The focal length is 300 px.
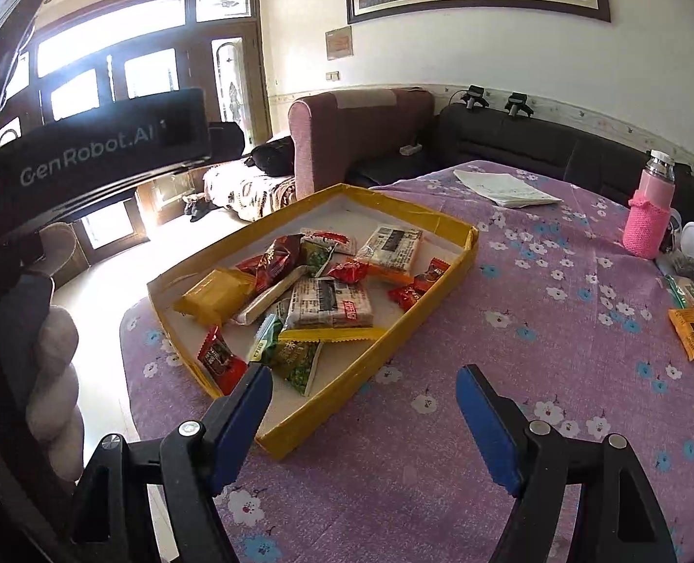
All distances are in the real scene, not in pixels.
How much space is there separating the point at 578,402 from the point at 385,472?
0.556 feet

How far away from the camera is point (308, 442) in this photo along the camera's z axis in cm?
18.7

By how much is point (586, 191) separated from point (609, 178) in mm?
843

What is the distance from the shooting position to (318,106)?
1220mm

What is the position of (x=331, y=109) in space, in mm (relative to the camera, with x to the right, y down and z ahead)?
(-82, -821, 1260)

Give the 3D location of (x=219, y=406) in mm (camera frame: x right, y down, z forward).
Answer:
(-41, 39, 83)

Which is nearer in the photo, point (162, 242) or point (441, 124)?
point (441, 124)

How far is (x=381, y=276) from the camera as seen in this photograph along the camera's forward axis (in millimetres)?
294

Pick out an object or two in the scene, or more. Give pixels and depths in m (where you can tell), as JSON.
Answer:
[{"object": "purple flowered tablecloth", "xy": [525, 343], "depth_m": 0.239}, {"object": "pink sleeved bottle", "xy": [649, 210]}, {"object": "shallow yellow-rimmed cardboard tray", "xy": [452, 226], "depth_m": 0.352}, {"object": "yellow pack", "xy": [218, 294], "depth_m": 0.276}]

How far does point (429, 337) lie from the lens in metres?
0.259

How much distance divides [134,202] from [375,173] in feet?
7.991

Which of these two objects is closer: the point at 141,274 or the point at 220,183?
the point at 141,274

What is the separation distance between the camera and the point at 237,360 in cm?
21.6

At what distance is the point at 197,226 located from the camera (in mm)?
2516

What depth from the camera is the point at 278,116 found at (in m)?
3.067

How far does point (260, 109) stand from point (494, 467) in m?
3.713

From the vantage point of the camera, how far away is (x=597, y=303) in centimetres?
26.2

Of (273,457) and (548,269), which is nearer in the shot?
(273,457)
